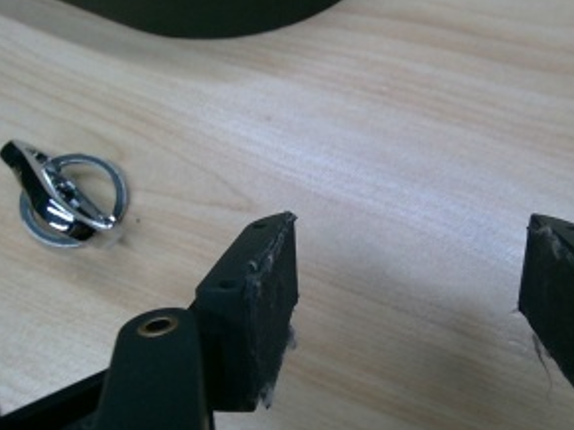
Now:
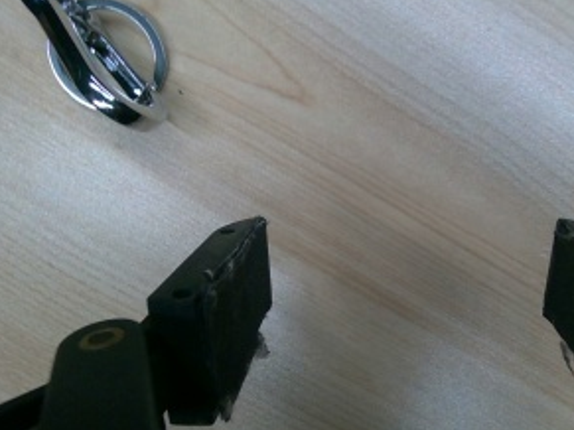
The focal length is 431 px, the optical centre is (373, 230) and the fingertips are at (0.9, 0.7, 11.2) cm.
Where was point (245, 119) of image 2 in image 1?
[198, 234]
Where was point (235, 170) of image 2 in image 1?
[189, 282]
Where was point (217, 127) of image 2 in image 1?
[171, 244]
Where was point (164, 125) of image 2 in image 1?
[121, 250]
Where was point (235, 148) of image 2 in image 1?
[188, 261]
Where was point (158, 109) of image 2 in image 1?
[115, 232]
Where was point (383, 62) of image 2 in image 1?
[319, 167]
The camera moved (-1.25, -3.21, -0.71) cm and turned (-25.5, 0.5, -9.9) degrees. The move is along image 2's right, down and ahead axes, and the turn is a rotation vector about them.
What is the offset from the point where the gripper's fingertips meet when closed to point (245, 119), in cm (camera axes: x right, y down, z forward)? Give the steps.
Match in image 1: (198, 234)
Lens distortion: small
Without the rotation = (198, 234) rotated by (25.5, -0.5, 9.9) degrees = (192, -7)
Disparity in y = -7 - 119 = -126 px
Pixels from centre = -7 - 230 = -237 px
Depth = (focal length · move down - pixels from centre · move ahead) / disparity = (431 · (-3.21) - (-237) · (-0.71)) / (-126) = (-1383.51 - 168.27) / (-126) = -1551.78 / (-126) = 12.3 cm
Right of the camera = (x - centre x) · depth / focal length = (245 - 373) · 12.3 / 431 = -3.7 cm
Down from the camera = (y - centre y) · depth / focal length = (119 - 230) · 12.3 / 431 = -3.2 cm
Offset = (right, down, depth) - fingertips = (-3.7, -3.2, 12.3) - (0.9, 0.7, 11.2) = (-4.6, -3.9, 1.1) cm
Between the fingers? no
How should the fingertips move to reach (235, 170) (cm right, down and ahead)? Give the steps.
Match in image 1: (189, 282)
Lens distortion: small
Without the rotation = (189, 282) rotated by (25.5, -0.5, 9.9) degrees = (183, 49)
Disparity in y = 49 - 170 = -121 px
Pixels from centre = 49 - 230 = -181 px
Depth = (focal length · move down - pixels from centre · move ahead) / disparity = (431 · (-3.21) - (-181) · (-0.71)) / (-121) = (-1383.51 - 128.51) / (-121) = -1512.02 / (-121) = 12.5 cm
Right of the camera = (x - centre x) · depth / focal length = (235 - 373) · 12.5 / 431 = -4.0 cm
Down from the camera = (y - centre y) · depth / focal length = (170 - 230) · 12.5 / 431 = -1.7 cm
Offset = (right, down, depth) - fingertips = (-4.0, -1.7, 12.5) - (0.9, 0.7, 11.2) = (-4.9, -2.4, 1.3) cm
Between the fingers? no
